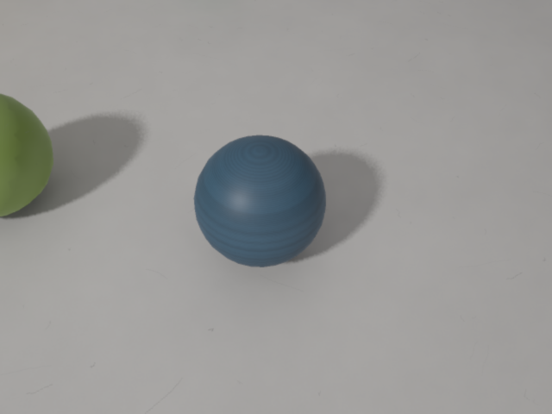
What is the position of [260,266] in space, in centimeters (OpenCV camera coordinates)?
(-0.7, 2.5, 19.7)

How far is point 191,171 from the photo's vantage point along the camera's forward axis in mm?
258

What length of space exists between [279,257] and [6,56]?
277 mm

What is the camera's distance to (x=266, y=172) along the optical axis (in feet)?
0.584

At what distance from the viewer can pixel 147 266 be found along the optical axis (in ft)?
0.703

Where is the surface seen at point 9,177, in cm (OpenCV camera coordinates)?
(-11.6, -1.3, 20.5)

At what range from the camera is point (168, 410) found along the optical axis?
17.1cm

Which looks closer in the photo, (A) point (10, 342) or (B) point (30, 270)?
(A) point (10, 342)

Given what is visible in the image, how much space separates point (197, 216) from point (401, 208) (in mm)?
108

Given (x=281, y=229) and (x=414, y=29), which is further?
(x=414, y=29)

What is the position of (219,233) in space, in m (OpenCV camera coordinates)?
(-0.022, 0.010, 0.184)

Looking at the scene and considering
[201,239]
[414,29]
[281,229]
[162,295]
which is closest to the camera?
[281,229]

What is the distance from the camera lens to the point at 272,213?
0.177 meters

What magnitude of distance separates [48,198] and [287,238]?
136mm

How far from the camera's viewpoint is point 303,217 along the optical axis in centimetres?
18.3

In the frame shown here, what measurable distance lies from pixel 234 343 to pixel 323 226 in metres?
0.075

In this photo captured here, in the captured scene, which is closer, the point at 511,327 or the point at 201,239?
the point at 511,327

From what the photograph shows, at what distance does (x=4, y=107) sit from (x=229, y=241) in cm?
12.0

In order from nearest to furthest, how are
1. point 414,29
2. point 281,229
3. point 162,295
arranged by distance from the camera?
1. point 281,229
2. point 162,295
3. point 414,29

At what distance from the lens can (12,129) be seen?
20.5 centimetres

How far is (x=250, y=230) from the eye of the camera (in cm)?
17.8

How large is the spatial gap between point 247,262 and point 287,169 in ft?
0.138

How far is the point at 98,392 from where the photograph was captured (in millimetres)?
175
